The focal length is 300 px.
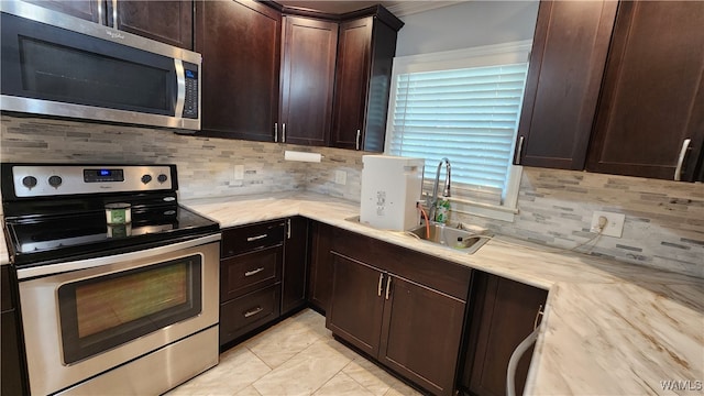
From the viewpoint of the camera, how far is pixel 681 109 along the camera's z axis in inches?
44.5

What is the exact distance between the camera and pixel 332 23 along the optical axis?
216 centimetres

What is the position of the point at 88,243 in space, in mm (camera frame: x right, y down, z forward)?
(-1067, 185, 1207)

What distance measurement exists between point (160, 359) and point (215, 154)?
1350 mm

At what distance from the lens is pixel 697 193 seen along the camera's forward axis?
1368 mm

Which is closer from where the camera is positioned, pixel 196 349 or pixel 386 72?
pixel 196 349

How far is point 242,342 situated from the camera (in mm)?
2021

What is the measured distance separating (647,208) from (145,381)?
261 centimetres

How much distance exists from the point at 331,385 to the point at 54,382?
1247mm

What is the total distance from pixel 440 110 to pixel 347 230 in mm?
1077

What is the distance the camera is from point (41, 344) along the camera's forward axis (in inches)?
44.9

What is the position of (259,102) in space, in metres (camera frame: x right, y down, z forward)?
(-0.65, -0.67, 2.08)

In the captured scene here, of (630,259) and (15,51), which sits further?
(630,259)

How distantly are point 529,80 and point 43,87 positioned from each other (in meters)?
2.12

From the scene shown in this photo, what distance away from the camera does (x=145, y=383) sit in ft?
4.78

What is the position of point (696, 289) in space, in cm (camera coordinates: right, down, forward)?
(147, 39, 127)

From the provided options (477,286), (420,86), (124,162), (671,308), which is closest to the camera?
(671,308)

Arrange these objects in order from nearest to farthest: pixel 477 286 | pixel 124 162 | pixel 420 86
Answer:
1. pixel 477 286
2. pixel 124 162
3. pixel 420 86

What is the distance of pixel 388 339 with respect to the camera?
1.77 meters

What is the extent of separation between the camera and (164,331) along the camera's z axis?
4.89 feet

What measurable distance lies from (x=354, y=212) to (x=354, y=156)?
60 cm

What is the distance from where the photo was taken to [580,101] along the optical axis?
4.39 feet

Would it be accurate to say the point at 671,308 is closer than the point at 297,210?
Yes
